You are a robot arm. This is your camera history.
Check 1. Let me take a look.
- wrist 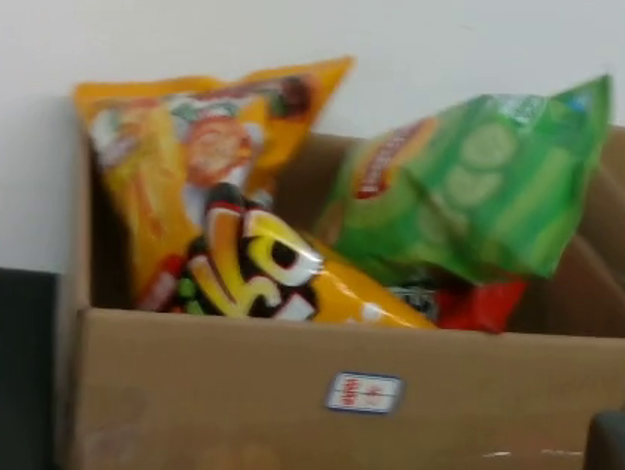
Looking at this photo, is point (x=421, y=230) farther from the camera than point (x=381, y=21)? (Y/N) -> N.
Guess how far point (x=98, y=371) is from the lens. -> Roughly 41.3 cm.
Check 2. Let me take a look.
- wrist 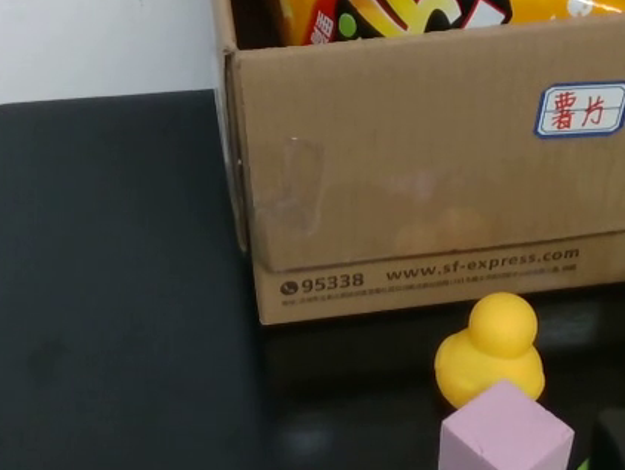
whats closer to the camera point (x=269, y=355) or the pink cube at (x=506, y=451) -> The pink cube at (x=506, y=451).
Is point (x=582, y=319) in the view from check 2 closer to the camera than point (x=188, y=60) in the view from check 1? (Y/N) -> Y.
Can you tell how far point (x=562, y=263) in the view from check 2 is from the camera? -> Roughly 43.8 cm.
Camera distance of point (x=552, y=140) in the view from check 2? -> Roughly 38.0 cm.
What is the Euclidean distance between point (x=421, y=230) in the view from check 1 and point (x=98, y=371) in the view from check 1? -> Roughly 17.6 cm.
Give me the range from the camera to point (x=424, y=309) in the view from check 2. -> Roughly 45.0 cm.
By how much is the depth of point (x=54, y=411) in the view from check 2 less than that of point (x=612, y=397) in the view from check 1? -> 9.4 cm.
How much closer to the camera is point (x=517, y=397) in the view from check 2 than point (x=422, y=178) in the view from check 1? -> 9.3 cm.
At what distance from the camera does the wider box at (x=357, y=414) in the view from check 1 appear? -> Roughly 46.0 cm.
